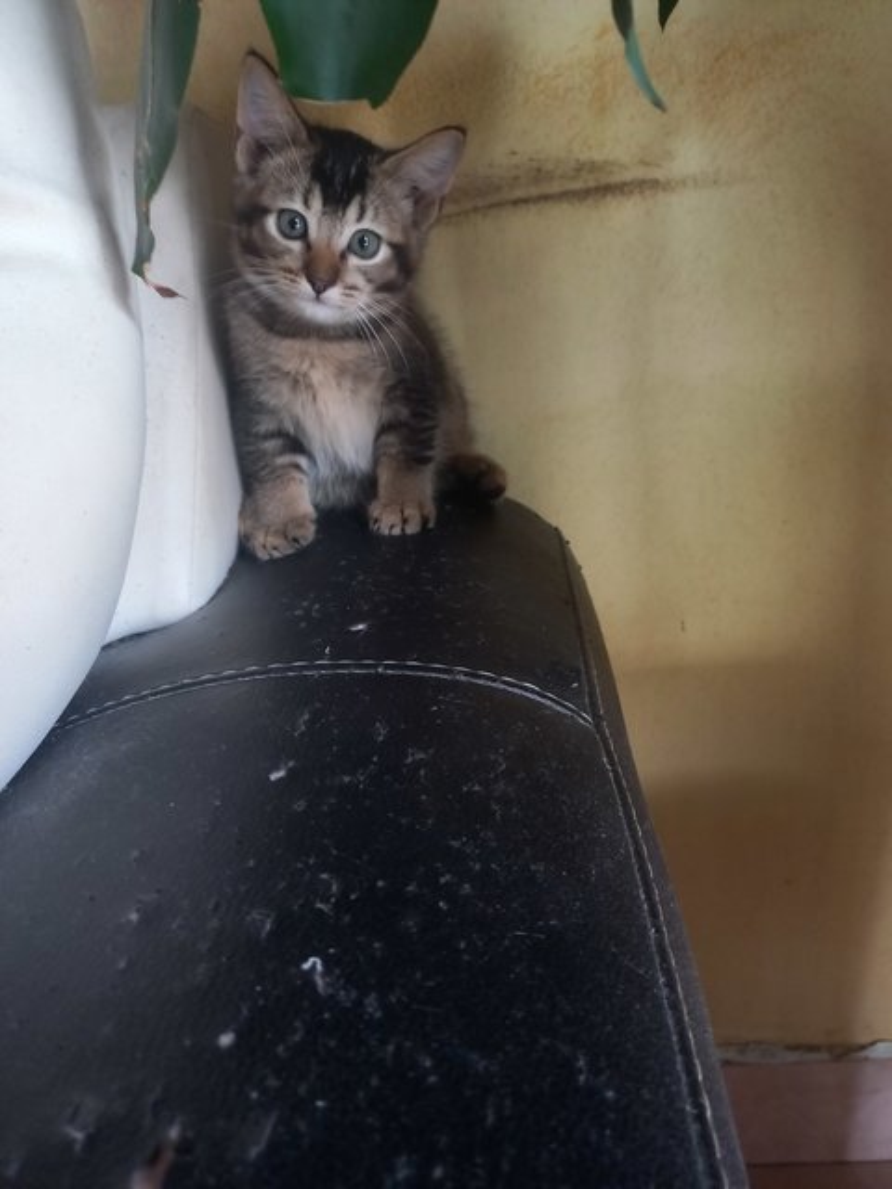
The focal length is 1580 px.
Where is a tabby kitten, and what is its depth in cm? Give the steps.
Location: (337, 329)
Opposite edges: (259, 58), (378, 530)
Size in the image = sqrt((378 - 259)**2 + (530 - 58)**2) = 487 px
True size ~ 21.0 cm
Depth = focal length * true size / size in the image = 1580 * 21.0 / 487 = 68.1 cm
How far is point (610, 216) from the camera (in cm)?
68.5
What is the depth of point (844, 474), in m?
0.708
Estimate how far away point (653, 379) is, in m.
0.707
